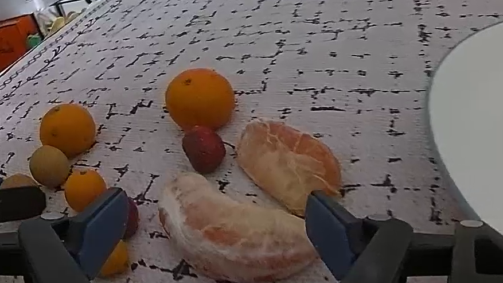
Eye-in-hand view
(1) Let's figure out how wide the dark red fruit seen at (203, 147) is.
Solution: About 2.1 cm.
